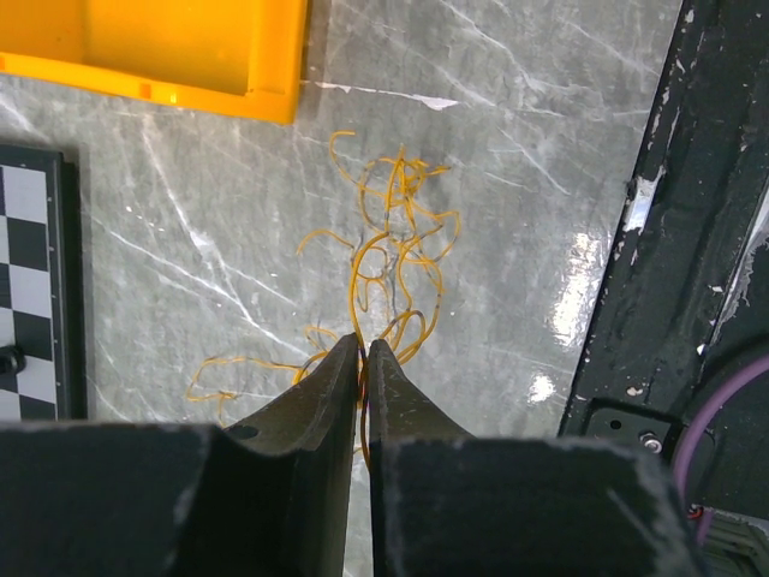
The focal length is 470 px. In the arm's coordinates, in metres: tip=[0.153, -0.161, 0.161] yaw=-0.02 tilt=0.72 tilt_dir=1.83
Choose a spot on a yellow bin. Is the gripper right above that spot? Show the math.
Yellow bin: at (225, 57)
Going straight down, the gripper lands at: (432, 273)
Error right in the picture: about -0.135 m
Error up in the picture: about 0.133 m
Picture right, in the arm's axes = (cos(yaw), sin(yaw)) = (cos(-0.02), sin(-0.02)) = (1.000, -0.020)
Picture up, in the arm's axes = (-sin(yaw), cos(yaw)) = (0.020, 1.000)
Move = error right * picture right + error up * picture up = -0.135 * (1.000, -0.020) + 0.133 * (0.020, 1.000) = (-0.132, 0.136) m
New position = tip + move = (0.153, -0.161) + (-0.132, 0.136) = (0.021, -0.025) m
Length of the move = sqrt((-0.132)^2 + 0.136^2) = 0.190 m
Lined up (within 0.02 m)? 0.190 >= 0.02, so no
